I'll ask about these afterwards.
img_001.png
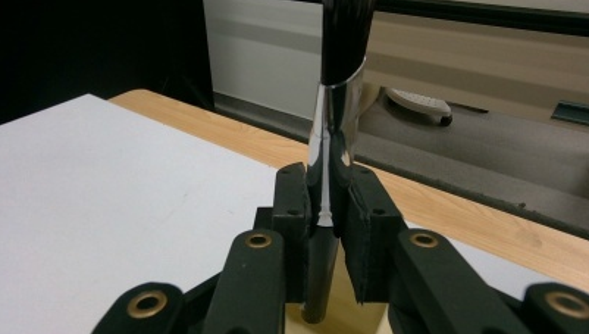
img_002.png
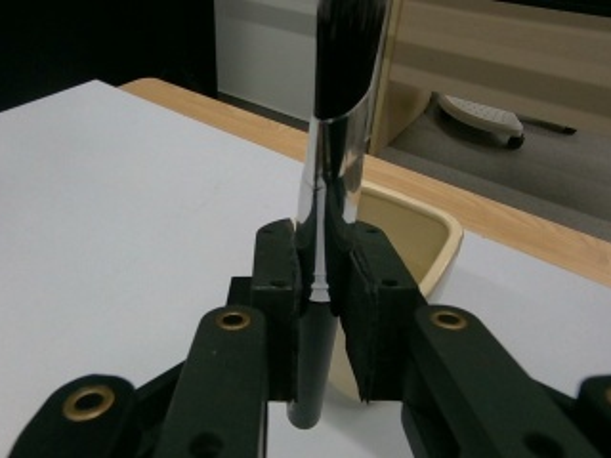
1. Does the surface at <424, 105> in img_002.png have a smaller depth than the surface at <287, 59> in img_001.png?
No
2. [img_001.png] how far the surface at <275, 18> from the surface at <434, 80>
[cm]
About 74 cm
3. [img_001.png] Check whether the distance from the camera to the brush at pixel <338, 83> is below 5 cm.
No
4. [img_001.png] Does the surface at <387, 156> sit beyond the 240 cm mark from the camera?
No
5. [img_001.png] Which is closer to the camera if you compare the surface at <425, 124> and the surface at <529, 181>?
The surface at <529, 181>
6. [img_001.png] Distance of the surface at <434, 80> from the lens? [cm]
About 125 cm
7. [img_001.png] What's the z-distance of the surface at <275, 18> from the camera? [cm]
About 144 cm
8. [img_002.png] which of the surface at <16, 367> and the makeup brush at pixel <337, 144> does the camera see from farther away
The surface at <16, 367>
